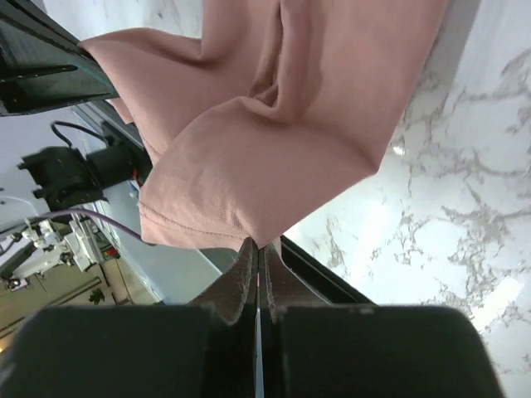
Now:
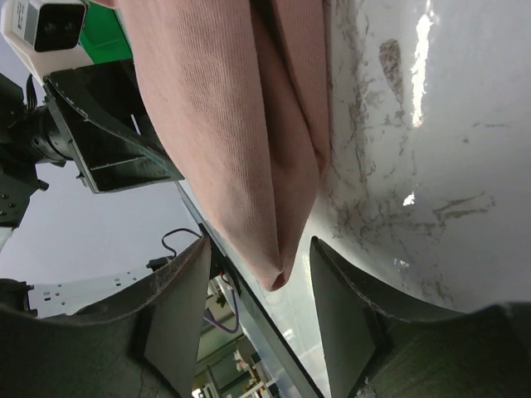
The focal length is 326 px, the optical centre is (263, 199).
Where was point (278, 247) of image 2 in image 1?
moved
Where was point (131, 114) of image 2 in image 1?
out of view
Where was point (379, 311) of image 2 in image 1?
on the gripper
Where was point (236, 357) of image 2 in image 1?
hidden
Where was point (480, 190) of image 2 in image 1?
out of view
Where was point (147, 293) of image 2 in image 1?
on the gripper
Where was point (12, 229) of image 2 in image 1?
out of view
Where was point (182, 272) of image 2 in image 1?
on the gripper
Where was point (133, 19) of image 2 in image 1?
out of view
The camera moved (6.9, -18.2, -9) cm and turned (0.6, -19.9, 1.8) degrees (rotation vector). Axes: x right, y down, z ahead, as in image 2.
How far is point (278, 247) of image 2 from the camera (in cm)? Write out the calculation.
Match in image 1: it moved, so can't triangulate
Depth by eye ≈ 13.3 cm
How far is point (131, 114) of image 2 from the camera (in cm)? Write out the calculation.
Match in image 1: out of view, so can't triangulate
Depth by eye ≈ 30.5 cm
